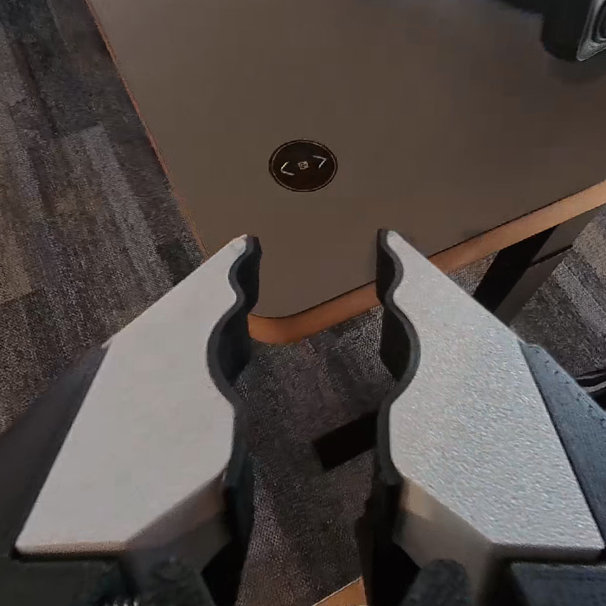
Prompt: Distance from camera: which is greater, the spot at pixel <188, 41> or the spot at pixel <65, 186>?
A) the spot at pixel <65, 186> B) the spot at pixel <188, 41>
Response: A

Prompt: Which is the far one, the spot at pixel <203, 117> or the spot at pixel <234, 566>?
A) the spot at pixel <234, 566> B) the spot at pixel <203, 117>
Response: A

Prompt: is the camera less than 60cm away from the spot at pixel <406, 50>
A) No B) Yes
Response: B

